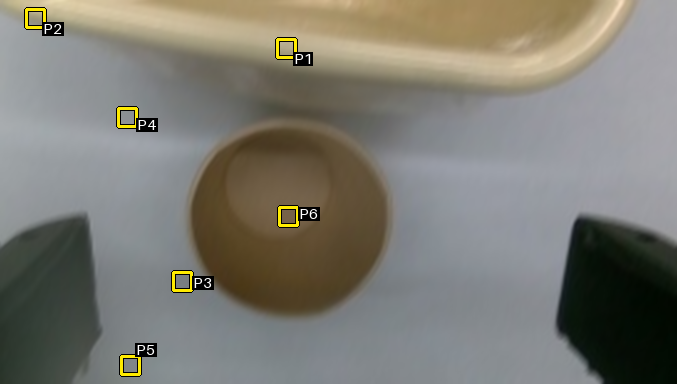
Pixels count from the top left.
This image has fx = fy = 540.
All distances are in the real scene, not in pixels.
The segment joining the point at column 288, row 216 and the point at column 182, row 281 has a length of 65 millimeters.
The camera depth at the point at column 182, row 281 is 271 millimeters.
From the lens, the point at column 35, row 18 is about 111 millimeters away.
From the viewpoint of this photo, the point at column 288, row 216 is 268 millimeters away.
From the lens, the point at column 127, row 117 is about 251 millimeters away.
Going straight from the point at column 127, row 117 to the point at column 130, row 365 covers 131 millimeters.
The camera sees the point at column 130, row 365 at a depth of 275 millimeters.
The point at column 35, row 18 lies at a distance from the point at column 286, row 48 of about 55 millimeters.
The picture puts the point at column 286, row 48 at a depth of 119 millimeters.
